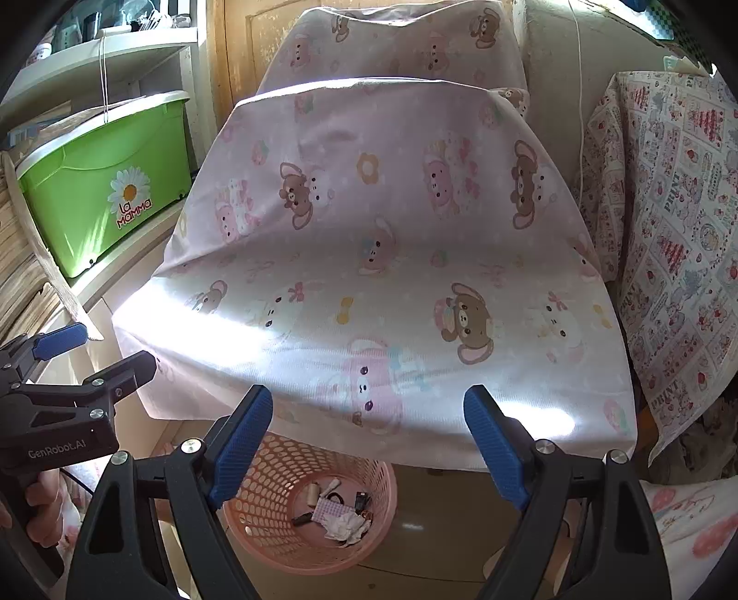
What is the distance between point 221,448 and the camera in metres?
0.07

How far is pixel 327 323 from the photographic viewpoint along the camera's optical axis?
0.794 ft

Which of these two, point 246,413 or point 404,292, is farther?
point 404,292

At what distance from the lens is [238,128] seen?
275 mm

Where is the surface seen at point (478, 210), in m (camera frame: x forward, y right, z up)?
(0.282, 0.121, 0.111)

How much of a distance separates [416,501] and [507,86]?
75.1 cm

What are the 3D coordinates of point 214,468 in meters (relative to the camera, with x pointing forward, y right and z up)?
(0.063, -0.043, -0.044)

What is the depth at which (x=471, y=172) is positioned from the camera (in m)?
0.26

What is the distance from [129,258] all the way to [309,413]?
0.50 m

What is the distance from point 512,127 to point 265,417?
32.4 cm

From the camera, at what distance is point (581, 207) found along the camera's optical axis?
366 millimetres

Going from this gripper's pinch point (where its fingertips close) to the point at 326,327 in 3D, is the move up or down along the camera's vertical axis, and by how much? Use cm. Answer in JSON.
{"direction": "up", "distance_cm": 2.4}

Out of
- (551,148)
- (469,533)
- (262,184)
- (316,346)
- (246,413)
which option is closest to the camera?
(246,413)

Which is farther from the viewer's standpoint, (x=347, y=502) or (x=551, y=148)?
(x=347, y=502)

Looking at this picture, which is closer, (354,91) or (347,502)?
(354,91)

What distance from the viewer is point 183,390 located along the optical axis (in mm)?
278

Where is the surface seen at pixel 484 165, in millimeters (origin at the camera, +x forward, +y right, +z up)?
(251, 122, 154)

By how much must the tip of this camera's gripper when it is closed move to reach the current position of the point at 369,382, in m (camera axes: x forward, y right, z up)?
(0.065, 0.000, -0.013)

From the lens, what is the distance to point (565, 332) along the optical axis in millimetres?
216

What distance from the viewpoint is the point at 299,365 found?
20.9 centimetres

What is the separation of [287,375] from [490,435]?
6.13 inches

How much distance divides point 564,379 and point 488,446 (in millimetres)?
147

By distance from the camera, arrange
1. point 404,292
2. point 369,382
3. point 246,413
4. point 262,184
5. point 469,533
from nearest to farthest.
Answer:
point 246,413 → point 369,382 → point 404,292 → point 262,184 → point 469,533

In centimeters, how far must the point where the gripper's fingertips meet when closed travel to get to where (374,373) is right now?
7.2

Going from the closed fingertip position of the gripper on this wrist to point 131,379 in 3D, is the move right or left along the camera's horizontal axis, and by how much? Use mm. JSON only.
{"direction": "left", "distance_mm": 126}

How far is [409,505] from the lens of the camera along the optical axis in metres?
0.46

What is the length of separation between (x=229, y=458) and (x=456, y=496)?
21.86 inches
